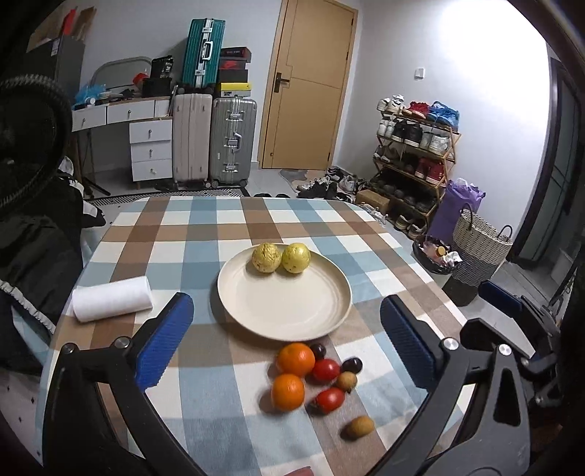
What's the z-distance of the plate at column 285, row 315 from the camera? Measure in inches. Number only. -> 11.8
how far apart the tabletop at column 205, row 234 and the plate at column 285, row 315
Measure in inches. Number only. -> 9.6
Using depth, how far is the point at column 476, row 274 from the point at column 249, row 218? Measure in inches. Number only. -> 45.6
